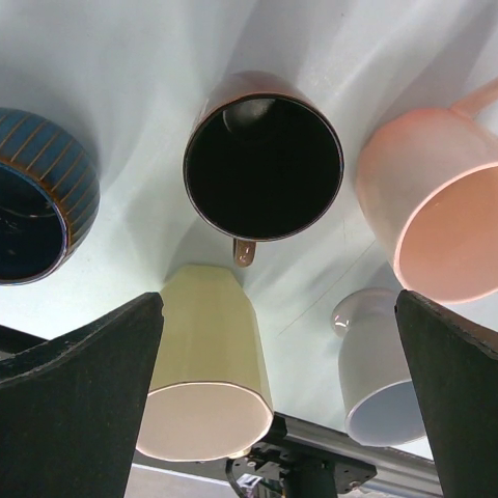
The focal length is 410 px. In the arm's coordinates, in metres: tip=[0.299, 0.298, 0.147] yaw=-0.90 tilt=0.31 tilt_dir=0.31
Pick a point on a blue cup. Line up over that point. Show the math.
Blue cup: at (7, 196)
Where the gripper would land: (267, 229)
Error right in the picture ≈ -0.149 m
Error up in the picture ≈ -0.007 m (measured parallel to the ground, though from here the point appears above the landing spot)
Picture right, in the arm's axes = (cos(yaw), sin(yaw)) = (cos(-0.90), sin(-0.90)) = (0.622, -0.783)
Picture up, in the arm's axes = (-sin(yaw), cos(yaw)) = (0.783, 0.622)
Move = error right × picture right + error up × picture up = -0.149 × (0.622, -0.783) + (-0.007) × (0.783, 0.622) = (-0.098, 0.112) m
Target = tip + move = (0.299, 0.298) + (-0.098, 0.112) = (0.201, 0.410) m
Length of the move = √((-0.098)² + 0.112²) = 0.149 m
Already lined up (within 0.02 m)? 0.149 ≥ 0.02, so no
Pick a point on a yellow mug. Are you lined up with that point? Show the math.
Yellow mug: at (203, 364)
Where the gripper would land: (267, 229)
Error right in the picture ≈ -0.037 m
Error up in the picture ≈ -0.070 m
Picture right, in the arm's axes = (cos(yaw), sin(yaw)) = (cos(-0.90), sin(-0.90)) = (0.622, -0.783)
Picture up, in the arm's axes = (-sin(yaw), cos(yaw)) = (0.783, 0.622)
Move = error right × picture right + error up × picture up = -0.037 × (0.622, -0.783) + (-0.070) × (0.783, 0.622) = (-0.078, -0.015) m
Target = tip + move = (0.299, 0.298) + (-0.078, -0.015) = (0.221, 0.283) m
Length of the move = √((-0.078)² + (-0.015)²) = 0.079 m
Lined up (within 0.02 m)? 0.079 ≥ 0.02, so no
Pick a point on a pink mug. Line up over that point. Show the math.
Pink mug: at (465, 196)
Where the gripper would land: (267, 229)
Error right in the picture ≈ 0.136 m
Error up in the picture ≈ -0.024 m (measured parallel to the ground, though from here the point appears above the landing spot)
Picture right, in the arm's axes = (cos(yaw), sin(yaw)) = (cos(-0.90), sin(-0.90)) = (0.622, -0.783)
Picture up, in the arm's axes = (-sin(yaw), cos(yaw)) = (0.783, 0.622)
Move = error right × picture right + error up × picture up = 0.136 × (0.622, -0.783) + (-0.024) × (0.783, 0.622) = (0.066, -0.121) m
Target = tip + move = (0.299, 0.298) + (0.066, -0.121) = (0.365, 0.177) m
Length of the move = √(0.066² + (-0.121)²) = 0.138 m
Already lined up (within 0.02 m)? 0.138 ≥ 0.02, so no
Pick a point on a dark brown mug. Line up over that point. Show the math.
Dark brown mug: at (263, 155)
Where the gripper would land: (267, 229)
Error right in the picture ≈ 0.004 m
Error up in the picture ≈ 0.010 m
Picture right, in the arm's axes = (cos(yaw), sin(yaw)) = (cos(-0.90), sin(-0.90)) = (0.622, -0.783)
Picture up, in the arm's axes = (-sin(yaw), cos(yaw)) = (0.783, 0.622)
Move = error right × picture right + error up × picture up = 0.004 × (0.622, -0.783) + 0.010 × (0.783, 0.622) = (0.010, 0.003) m
Target = tip + move = (0.299, 0.298) + (0.010, 0.003) = (0.309, 0.301) m
Length of the move = √(0.010² + 0.003²) = 0.010 m
Already lined up (within 0.02 m)? 0.010 < 0.02, so yes
